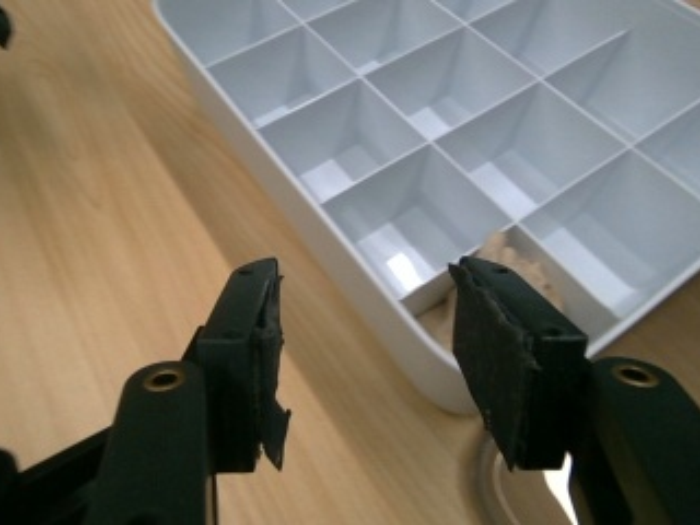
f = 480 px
Which is closer to the camera if you compare the spot at pixel (521, 162) and the spot at pixel (348, 414)?

The spot at pixel (348, 414)

Say the depth of the spot at pixel (362, 322).

262 mm

need distance the spot at pixel (521, 162) to the spot at pixel (362, 322)

148 mm

